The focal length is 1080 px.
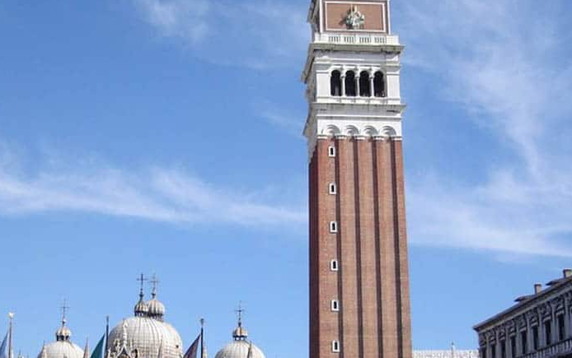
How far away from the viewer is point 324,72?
64.5 m

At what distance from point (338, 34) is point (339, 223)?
12.0 metres

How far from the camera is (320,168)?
6248 centimetres

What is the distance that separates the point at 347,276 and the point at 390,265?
2.50 m

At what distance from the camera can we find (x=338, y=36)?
65517mm

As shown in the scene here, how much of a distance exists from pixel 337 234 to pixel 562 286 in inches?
590

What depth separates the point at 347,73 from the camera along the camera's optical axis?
64949 mm

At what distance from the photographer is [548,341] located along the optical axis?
52.2 metres

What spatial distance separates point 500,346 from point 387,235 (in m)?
8.66

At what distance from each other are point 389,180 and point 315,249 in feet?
19.1

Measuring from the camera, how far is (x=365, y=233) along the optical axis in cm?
6134

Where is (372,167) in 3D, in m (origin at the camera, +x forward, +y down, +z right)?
(62.69, -0.65, 4.99)

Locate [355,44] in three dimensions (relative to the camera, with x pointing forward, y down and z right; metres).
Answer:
(64.73, -7.94, 4.10)

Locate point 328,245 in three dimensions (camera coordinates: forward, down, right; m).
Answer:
(61.07, 3.77, 2.39)

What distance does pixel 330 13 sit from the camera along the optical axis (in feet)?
218

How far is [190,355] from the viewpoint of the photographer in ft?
178

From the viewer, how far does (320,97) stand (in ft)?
208

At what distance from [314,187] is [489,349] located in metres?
13.7
